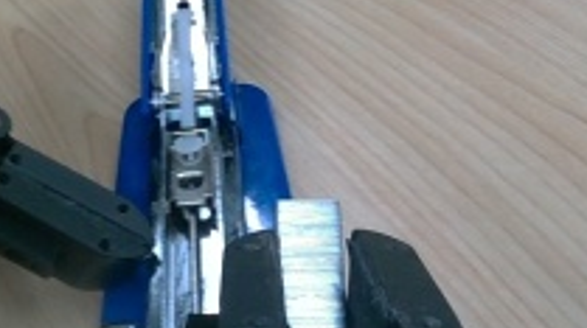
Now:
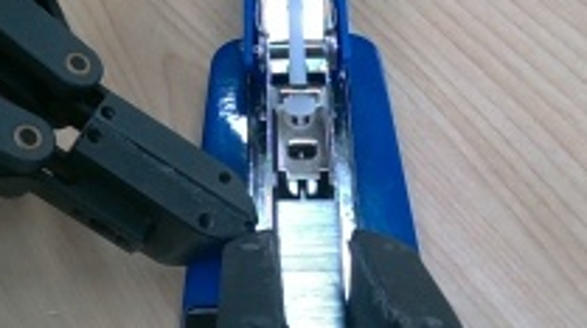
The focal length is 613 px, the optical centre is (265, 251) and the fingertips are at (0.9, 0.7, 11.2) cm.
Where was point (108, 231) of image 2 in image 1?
[23, 260]
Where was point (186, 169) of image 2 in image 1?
[88, 202]
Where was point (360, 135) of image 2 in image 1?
[250, 167]
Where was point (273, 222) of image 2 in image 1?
[165, 243]
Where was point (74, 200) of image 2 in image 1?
out of view
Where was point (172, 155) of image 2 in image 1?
[75, 191]
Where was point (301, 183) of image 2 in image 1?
[192, 209]
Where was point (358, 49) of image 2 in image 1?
[250, 96]
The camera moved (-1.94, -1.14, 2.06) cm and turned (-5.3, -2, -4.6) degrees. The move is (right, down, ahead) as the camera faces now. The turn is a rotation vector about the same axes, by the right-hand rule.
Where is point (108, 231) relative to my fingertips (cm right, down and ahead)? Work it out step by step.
In image 1: (23, 260)
Lens distortion: small
With the camera's turn undone = (23, 260) rotated by (5.3, 2, 4.6) degrees = (49, 185)
Disparity in x = 49 - 108 = -59 px
Pixels from centre = 49 - 265 = -216 px
Depth = (focal length * move right - pixels from centre * move ahead) / disparity = (613 * (-1.94) - (-216) * 2.06) / (-59) = (-1189.22 - (-444.96)) / (-59) = -744.26 / (-59) = 12.6 cm
Right of the camera = (x - centre x) * depth / focal length = (108 - 265) * 12.6 / 613 = -3.2 cm
Down from the camera = (y - centre y) * depth / focal length = (231 - 251) * 12.6 / 613 = -0.4 cm
From the fingertips = (right, down, depth) - fingertips = (-3.2, -0.4, 12.6) - (0.9, 0.7, 11.2) = (-4.1, -1.1, 1.4) cm
Between the fingers? no
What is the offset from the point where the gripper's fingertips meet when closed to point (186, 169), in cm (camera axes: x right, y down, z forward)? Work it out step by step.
In image 1: (88, 202)
Lens distortion: small
With the camera's turn undone = (88, 202) rotated by (5.3, 2, 4.6) degrees = (116, 132)
Disparity in x = 116 - 186 = -70 px
Pixels from centre = 116 - 265 = -149 px
Depth = (focal length * move right - pixels from centre * move ahead) / disparity = (613 * (-1.94) - (-149) * 2.06) / (-70) = (-1189.22 - (-306.94)) / (-70) = -882.28 / (-70) = 12.6 cm
Right of the camera = (x - centre x) * depth / focal length = (186 - 265) * 12.6 / 613 = -1.6 cm
Down from the camera = (y - centre y) * depth / focal length = (169 - 251) * 12.6 / 613 = -1.7 cm
From the fingertips = (right, down, depth) - fingertips = (-1.6, -1.7, 12.6) - (0.9, 0.7, 11.2) = (-2.5, -2.4, 1.4) cm
Between the fingers? no
